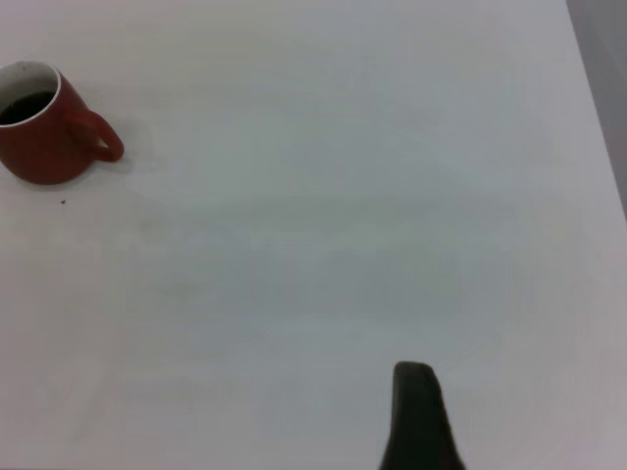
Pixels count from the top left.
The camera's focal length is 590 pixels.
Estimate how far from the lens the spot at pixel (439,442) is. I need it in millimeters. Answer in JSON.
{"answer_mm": 95}
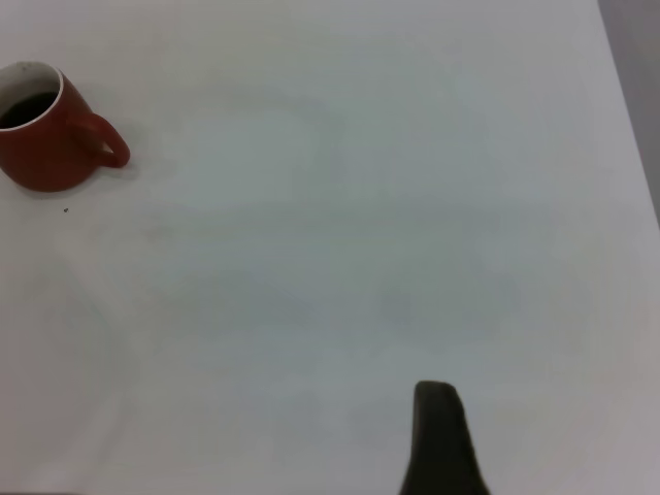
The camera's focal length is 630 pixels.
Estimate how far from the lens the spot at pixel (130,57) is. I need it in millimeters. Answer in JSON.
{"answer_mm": 660}
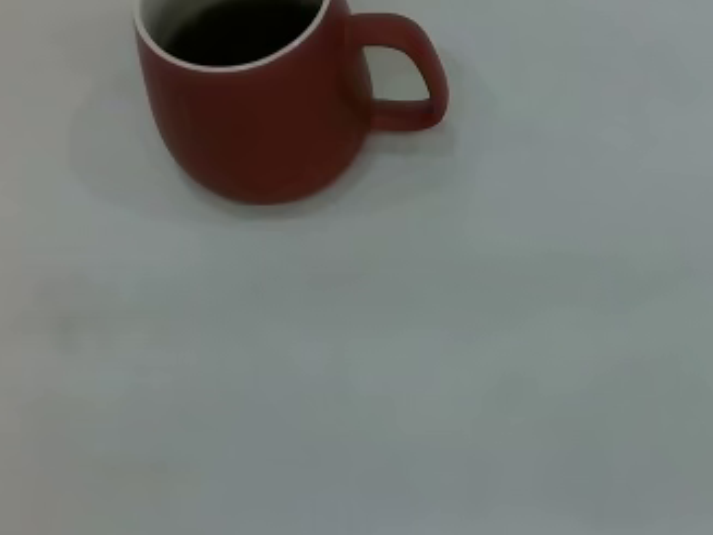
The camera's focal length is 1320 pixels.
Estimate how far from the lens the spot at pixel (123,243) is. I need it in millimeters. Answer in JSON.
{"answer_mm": 582}
